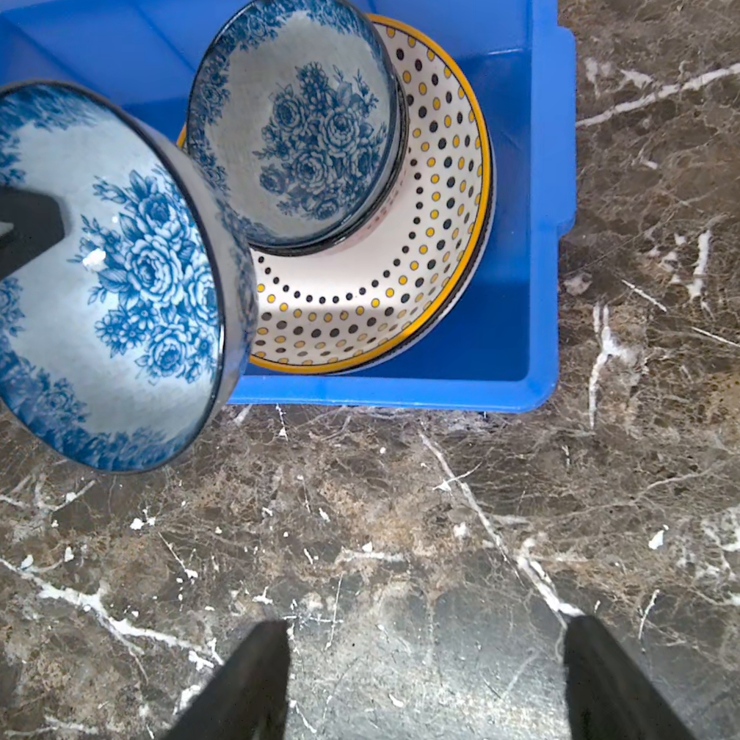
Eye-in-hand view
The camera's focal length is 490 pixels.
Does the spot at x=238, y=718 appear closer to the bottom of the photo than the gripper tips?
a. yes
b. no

a.

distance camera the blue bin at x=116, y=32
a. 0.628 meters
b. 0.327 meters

b.

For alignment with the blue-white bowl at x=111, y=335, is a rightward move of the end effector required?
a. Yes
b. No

b.

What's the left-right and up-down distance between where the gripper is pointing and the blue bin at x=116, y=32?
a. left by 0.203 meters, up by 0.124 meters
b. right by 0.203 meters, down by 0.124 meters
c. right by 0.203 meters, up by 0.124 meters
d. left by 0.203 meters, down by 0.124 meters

a.

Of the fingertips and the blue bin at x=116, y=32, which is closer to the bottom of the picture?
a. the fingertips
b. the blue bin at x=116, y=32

a.

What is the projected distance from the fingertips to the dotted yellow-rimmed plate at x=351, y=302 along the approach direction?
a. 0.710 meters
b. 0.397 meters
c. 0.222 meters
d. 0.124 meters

c.

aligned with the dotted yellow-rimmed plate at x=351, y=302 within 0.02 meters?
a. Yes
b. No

b.

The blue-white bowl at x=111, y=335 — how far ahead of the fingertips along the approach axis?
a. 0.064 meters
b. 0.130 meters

b.

